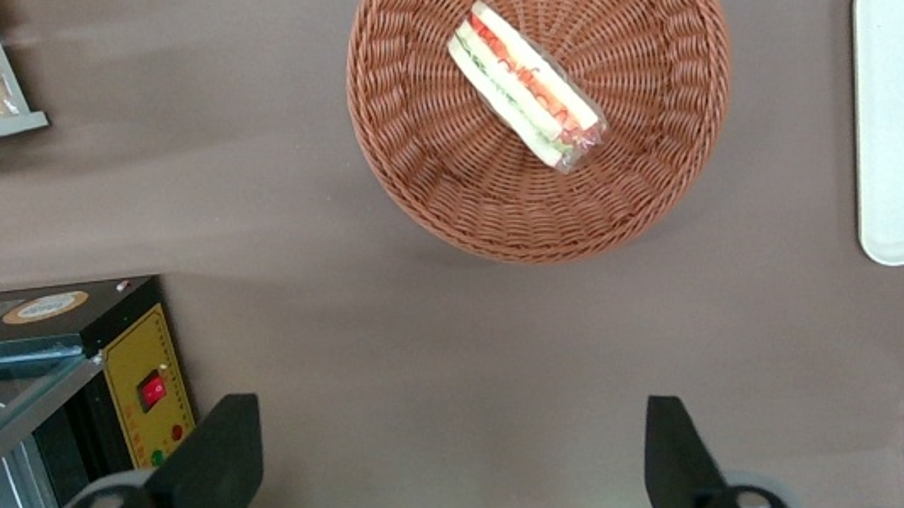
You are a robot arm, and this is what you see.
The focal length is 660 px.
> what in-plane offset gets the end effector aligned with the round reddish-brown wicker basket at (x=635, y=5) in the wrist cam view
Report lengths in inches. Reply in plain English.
To line the gripper up with the round reddish-brown wicker basket at (x=635, y=5), it should move 4.6 inches right and 5.6 inches up.
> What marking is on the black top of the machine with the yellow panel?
It has an oval label with a tan border and a pale centre.
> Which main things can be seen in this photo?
In view are a wrapped sandwich, a round wicker basket, a black machine with a yellow control panel, part of a white tray-like object, part of a pale object at the left edge, and two dark gripper fingers.
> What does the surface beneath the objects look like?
It is a plain, smooth, greyish-brown surface.
